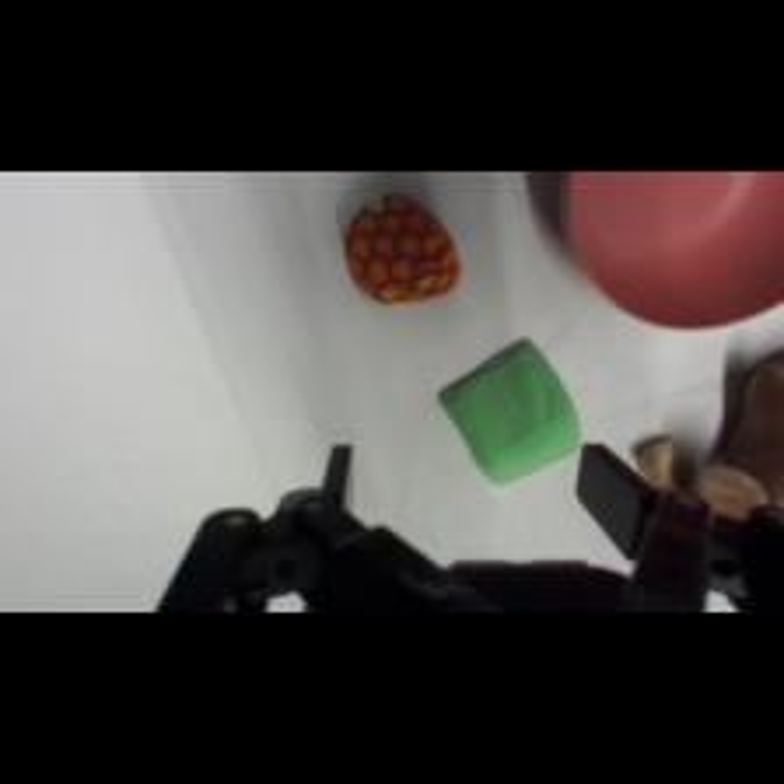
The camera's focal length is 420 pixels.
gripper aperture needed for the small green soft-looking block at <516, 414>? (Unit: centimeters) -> Approximately 7.6 cm.
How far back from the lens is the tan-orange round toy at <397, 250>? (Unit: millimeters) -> Looks like 244 mm.
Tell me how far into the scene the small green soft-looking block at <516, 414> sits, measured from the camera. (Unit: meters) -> About 0.302 m from the camera.
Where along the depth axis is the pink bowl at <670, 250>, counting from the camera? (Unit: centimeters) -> Around 28.5 cm.
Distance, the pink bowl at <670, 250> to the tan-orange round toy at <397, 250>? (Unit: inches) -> I'd say 7.5 in.
